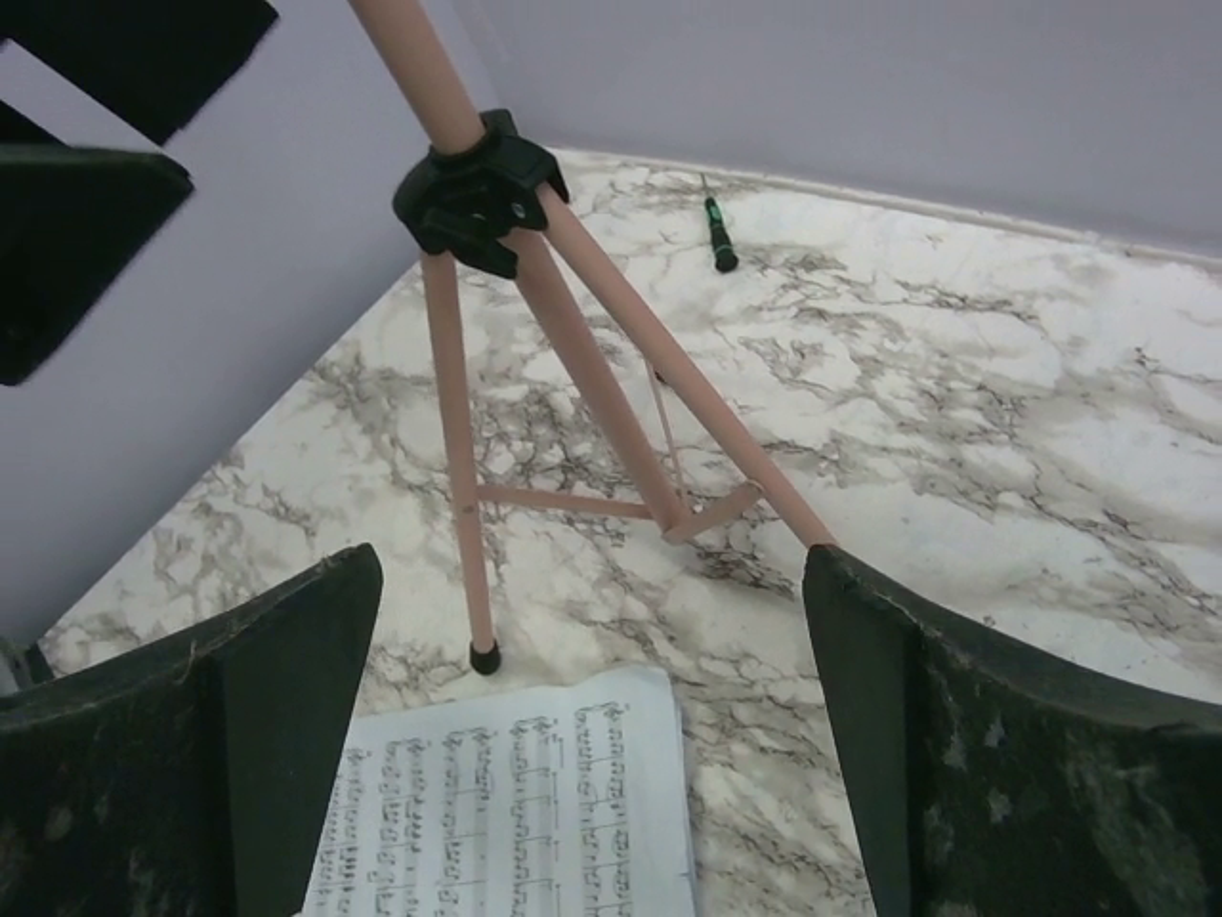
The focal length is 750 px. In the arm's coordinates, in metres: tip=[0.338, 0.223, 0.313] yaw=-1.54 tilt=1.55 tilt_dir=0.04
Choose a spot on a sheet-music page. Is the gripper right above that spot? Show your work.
Sheet-music page: at (524, 803)
Going straight down, the gripper lands at: (802, 860)
Offset right in the picture ≈ -0.151 m
Offset up in the picture ≈ 0.039 m
Picture right, in the arm's axes = (cos(yaw), sin(yaw)) = (cos(-1.54), sin(-1.54)) = (0.031, -1.000)
Picture up, in the arm's axes = (-sin(yaw), cos(yaw)) = (1.000, 0.031)
Move = offset right × picture right + offset up × picture up = -0.151 × (0.031, -1.000) + 0.039 × (1.000, 0.031) = (0.034, 0.152) m
Goal = tip + move = (0.338, 0.223) + (0.034, 0.152) = (0.372, 0.375) m
Distance to move = √(0.034² + 0.152²) = 0.156 m
Lined up (within 0.02 m)? 0.156 ≥ 0.02, so no
